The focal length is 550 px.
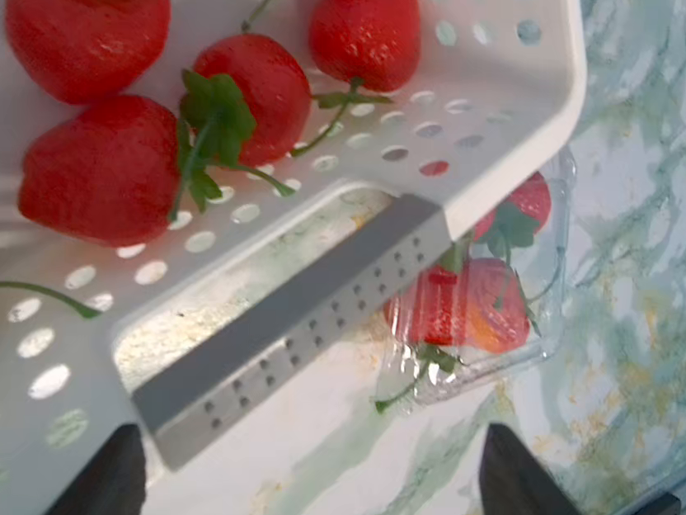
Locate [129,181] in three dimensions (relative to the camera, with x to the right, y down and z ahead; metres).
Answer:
(-0.056, -0.019, 0.141)

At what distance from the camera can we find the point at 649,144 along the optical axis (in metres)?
0.384

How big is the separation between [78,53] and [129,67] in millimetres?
14

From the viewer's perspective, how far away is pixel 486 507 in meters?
0.106

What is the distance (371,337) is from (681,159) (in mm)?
299

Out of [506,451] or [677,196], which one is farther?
[677,196]

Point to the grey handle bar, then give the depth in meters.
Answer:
(290, 311), 0.126 meters

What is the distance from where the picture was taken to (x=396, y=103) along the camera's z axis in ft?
0.640

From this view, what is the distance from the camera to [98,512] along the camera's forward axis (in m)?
0.083

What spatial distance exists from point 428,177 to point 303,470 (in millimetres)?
154

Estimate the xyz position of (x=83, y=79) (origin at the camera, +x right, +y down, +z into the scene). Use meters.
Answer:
(-0.064, -0.041, 0.128)

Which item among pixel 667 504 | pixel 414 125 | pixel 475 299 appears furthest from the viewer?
pixel 667 504

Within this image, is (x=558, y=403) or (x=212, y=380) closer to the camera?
(x=212, y=380)

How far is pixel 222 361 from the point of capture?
119 mm

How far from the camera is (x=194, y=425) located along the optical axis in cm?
11.2

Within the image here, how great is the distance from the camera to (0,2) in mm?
133

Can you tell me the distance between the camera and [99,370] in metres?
0.126

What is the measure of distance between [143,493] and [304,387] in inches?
5.63
